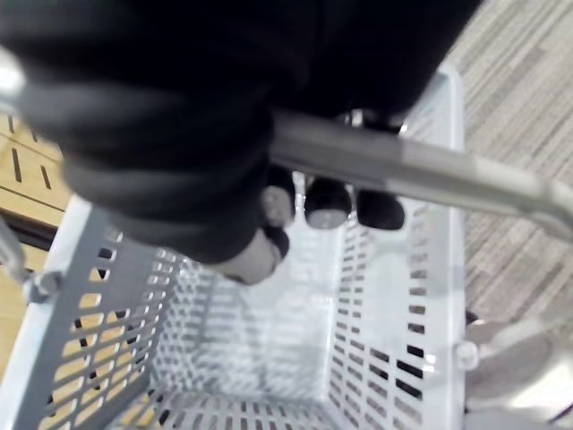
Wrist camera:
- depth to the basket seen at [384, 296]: 25 cm
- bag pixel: no bag visible
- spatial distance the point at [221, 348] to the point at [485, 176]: 32 cm
